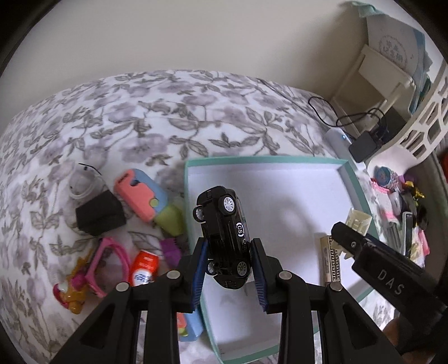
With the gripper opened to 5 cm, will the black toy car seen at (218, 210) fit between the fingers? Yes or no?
yes
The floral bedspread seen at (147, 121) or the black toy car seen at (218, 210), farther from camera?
floral bedspread
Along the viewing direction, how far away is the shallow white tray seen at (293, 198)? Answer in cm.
22.9
